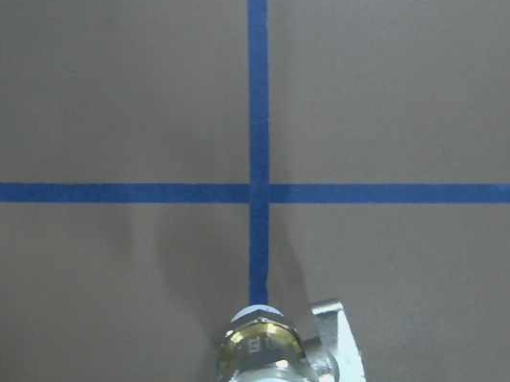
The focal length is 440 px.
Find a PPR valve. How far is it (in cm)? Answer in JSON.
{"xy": [265, 357], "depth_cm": 16.8}
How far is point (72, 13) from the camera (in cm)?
22.4
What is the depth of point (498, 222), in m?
0.228
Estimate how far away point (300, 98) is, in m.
0.225
